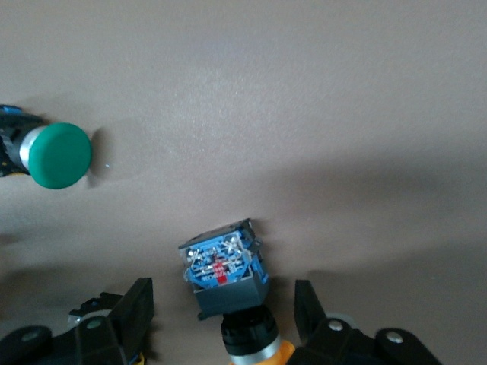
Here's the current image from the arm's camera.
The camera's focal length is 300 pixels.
For the yellow button @ 226,276 to end up at the green button @ 55,156, does it shift right or left? -> left
When the yellow button @ 226,276 is moved to the green button @ 55,156, is the motion up or down in the image? -> up
